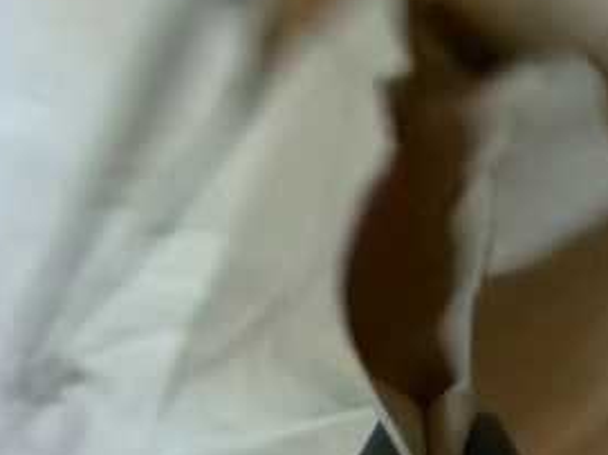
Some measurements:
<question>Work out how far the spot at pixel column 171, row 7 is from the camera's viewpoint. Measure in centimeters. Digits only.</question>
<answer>29.9</answer>
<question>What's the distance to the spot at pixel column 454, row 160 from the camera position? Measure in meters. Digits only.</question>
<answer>0.239</answer>
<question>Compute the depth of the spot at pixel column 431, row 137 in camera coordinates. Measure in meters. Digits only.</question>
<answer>0.241</answer>
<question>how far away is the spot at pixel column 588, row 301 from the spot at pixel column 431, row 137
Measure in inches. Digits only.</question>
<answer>3.0</answer>
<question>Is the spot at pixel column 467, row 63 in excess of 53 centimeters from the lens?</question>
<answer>No</answer>
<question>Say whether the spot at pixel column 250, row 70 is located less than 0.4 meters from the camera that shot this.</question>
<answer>Yes</answer>
